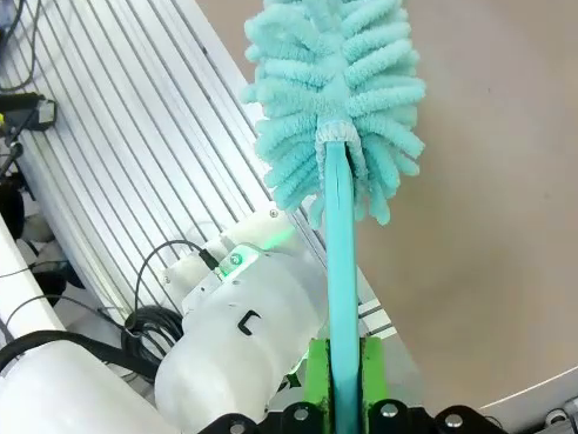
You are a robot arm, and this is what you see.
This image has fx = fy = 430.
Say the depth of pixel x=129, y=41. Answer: Roughly 22.8 in.
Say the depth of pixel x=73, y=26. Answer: Roughly 24.0 in.
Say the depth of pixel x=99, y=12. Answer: Roughly 23.0 in.
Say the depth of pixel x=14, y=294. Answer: Roughly 26.6 in.
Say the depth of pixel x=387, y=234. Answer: Roughly 15.0 in.
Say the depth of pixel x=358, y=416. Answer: Roughly 4.6 in.
